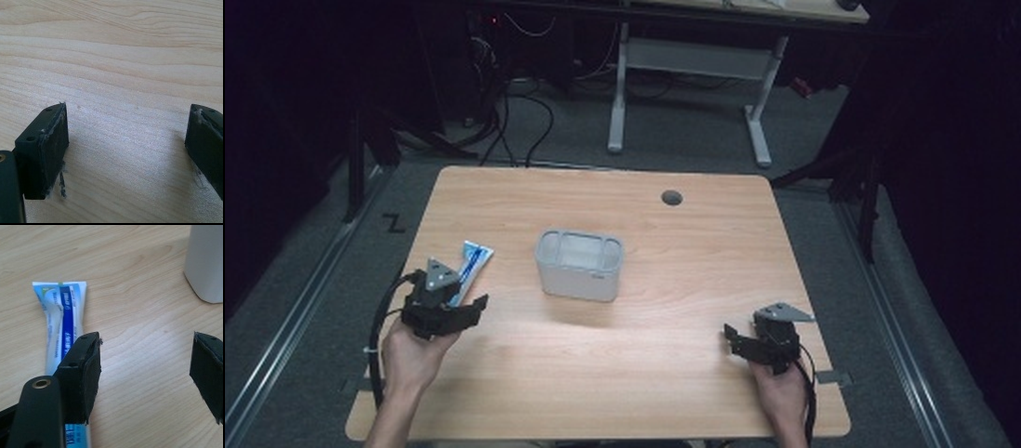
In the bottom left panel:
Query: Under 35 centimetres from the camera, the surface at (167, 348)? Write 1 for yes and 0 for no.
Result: 1
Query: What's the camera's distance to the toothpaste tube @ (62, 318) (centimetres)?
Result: 19.3 centimetres
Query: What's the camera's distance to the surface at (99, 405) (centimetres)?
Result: 18.2 centimetres
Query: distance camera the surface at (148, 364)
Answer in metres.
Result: 0.193 metres
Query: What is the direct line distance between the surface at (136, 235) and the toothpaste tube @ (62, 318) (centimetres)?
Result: 17.7 centimetres
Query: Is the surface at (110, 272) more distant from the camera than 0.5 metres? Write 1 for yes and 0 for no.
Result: 0
